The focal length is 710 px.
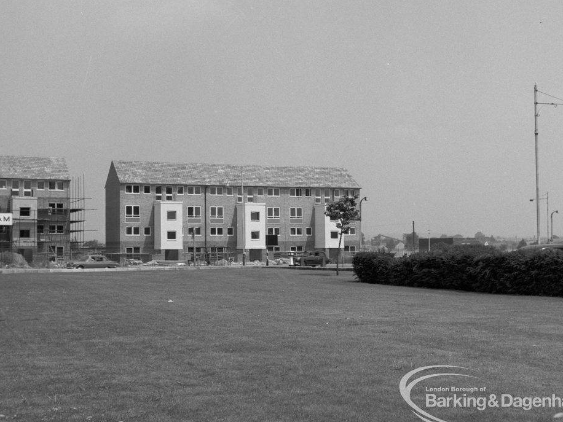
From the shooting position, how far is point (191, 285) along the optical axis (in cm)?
2773

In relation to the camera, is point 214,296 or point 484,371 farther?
point 214,296

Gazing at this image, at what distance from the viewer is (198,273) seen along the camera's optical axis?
41.3 metres

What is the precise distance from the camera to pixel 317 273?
4264 cm

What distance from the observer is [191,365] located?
9.25 m

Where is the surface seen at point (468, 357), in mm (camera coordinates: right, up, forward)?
(2459, -1937, 9371)

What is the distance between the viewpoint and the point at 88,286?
27173mm

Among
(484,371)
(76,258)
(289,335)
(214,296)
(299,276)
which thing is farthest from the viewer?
(76,258)

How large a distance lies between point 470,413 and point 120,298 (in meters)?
15.4

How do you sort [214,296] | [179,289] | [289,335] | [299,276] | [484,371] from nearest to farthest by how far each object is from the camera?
[484,371]
[289,335]
[214,296]
[179,289]
[299,276]

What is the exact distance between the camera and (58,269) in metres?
52.4

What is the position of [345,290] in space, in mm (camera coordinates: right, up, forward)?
(2212, -2780, 24735)

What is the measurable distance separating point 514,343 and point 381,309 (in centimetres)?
620

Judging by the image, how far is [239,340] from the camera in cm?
1132

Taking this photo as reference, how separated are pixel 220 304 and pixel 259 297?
2.93 metres

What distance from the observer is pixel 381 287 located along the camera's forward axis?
27310 mm

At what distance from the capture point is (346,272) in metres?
45.3

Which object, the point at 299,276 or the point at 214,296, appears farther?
the point at 299,276

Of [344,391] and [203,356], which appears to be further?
[203,356]

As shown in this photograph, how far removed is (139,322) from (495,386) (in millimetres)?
8194

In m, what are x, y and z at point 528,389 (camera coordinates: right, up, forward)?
(2.61, -1.89, 7.50)

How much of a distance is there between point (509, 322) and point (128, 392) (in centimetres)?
818

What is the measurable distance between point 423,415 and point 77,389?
3794 millimetres
